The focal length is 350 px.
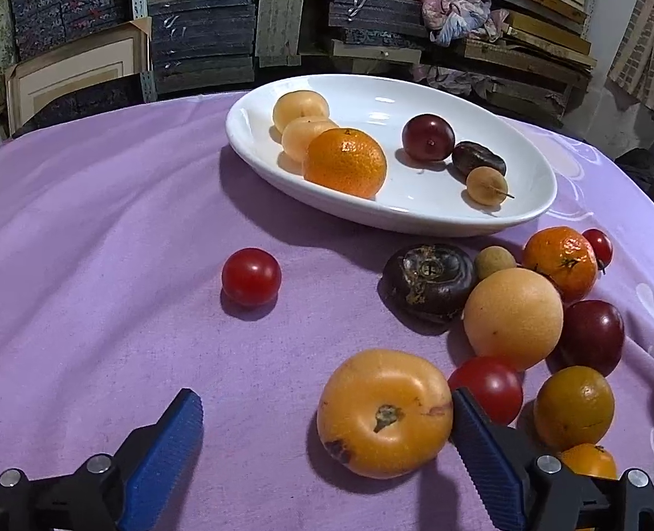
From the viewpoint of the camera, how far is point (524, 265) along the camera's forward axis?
17.4 cm

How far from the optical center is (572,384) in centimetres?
10.9

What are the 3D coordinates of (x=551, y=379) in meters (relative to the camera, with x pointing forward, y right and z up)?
(0.118, 0.094, -0.045)

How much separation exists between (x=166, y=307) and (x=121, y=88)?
1416 mm

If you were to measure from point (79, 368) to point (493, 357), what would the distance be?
0.596 ft

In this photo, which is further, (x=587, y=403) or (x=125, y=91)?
(x=125, y=91)

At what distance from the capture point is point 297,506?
0.102 metres

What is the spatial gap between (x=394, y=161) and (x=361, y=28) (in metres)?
1.172

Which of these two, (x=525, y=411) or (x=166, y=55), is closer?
(x=525, y=411)

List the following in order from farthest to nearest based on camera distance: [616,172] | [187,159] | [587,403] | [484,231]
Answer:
[616,172], [187,159], [484,231], [587,403]

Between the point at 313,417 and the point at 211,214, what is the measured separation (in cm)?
13.8

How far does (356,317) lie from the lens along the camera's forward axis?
16.4 cm

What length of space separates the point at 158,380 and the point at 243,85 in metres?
1.360

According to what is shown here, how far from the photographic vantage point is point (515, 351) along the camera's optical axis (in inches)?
4.84

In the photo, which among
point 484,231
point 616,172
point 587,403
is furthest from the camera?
point 616,172

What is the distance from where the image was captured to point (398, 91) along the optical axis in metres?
0.338

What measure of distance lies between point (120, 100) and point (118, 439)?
58.35 inches

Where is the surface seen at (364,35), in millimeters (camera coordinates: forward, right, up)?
(1115, 138, 874)

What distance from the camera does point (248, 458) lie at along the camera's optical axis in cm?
11.3

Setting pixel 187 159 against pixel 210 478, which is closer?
pixel 210 478

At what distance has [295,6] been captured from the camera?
3.408 feet

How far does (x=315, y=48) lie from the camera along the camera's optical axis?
1224 mm

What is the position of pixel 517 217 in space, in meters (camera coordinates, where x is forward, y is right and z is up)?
(0.171, 0.104, 0.028)
